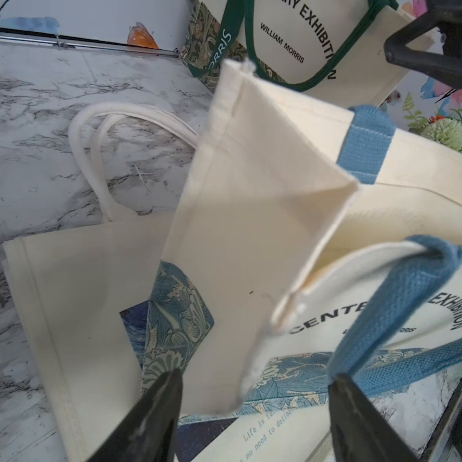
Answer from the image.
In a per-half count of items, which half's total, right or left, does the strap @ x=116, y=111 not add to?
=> Right.
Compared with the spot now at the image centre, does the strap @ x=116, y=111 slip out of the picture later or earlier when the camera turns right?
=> Earlier.
